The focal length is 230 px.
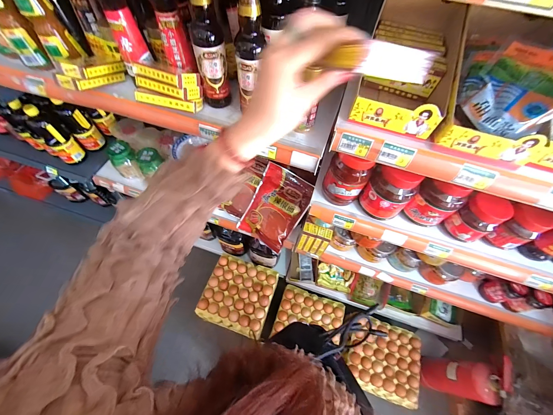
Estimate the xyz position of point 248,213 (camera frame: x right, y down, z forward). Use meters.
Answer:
(-0.105, 0.023, 0.881)

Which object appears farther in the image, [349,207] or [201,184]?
[349,207]

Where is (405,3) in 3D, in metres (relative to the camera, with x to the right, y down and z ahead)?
(0.255, -0.402, 0.463)

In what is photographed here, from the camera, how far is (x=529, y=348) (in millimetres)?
941

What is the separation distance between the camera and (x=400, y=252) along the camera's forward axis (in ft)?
2.66

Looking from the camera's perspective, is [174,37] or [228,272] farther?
[228,272]

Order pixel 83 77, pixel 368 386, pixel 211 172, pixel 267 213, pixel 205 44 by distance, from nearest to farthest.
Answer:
pixel 211 172, pixel 205 44, pixel 83 77, pixel 267 213, pixel 368 386

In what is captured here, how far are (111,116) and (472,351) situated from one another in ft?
6.72

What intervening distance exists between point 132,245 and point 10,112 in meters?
1.08

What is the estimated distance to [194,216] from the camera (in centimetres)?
28.1

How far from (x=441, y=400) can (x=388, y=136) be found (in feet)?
4.95

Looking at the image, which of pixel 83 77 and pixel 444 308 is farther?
pixel 444 308

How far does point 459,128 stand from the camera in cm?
34.1

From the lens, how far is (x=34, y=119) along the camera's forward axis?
85.2cm

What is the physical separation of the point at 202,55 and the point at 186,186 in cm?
30.2

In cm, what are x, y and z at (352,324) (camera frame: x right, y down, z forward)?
(35.9, 55.1, 111.0)

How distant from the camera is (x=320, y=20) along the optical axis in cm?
20.5

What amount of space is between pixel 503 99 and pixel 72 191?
72.78 inches

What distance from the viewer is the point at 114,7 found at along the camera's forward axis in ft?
1.41

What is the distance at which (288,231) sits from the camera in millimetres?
854

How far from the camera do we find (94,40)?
53.4 centimetres

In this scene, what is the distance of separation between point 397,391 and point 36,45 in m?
1.63

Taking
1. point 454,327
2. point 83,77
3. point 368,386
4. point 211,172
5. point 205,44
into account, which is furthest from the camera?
point 454,327
